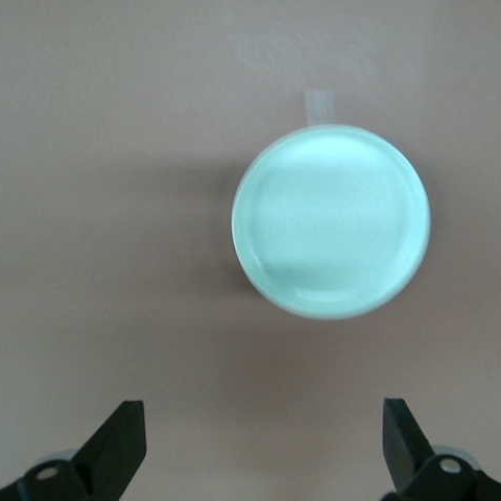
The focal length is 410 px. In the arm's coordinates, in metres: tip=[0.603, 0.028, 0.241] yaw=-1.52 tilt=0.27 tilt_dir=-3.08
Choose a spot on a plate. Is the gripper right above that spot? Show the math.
Plate: at (331, 209)
Going straight down, the gripper lands at: (277, 228)
Gap right in the picture ≈ 0.053 m
Gap up in the picture ≈ 0.017 m
Picture right, in the arm's axes = (cos(yaw), sin(yaw)) = (cos(-1.52), sin(-1.52)) = (0.051, -0.999)
Picture up, in the arm's axes = (-sin(yaw), cos(yaw)) = (0.999, 0.051)
Move = gap right * picture right + gap up * picture up = 0.053 * (0.051, -0.999) + 0.017 * (0.999, 0.051) = (0.020, -0.052) m
Goal = tip + move = (0.603, 0.028) + (0.020, -0.052) = (0.623, -0.024) m
Distance to move = sqrt(0.020^2 + (-0.052)^2) = 0.056 m
Lined up (within 0.02 m)? 0.056 >= 0.02, so no
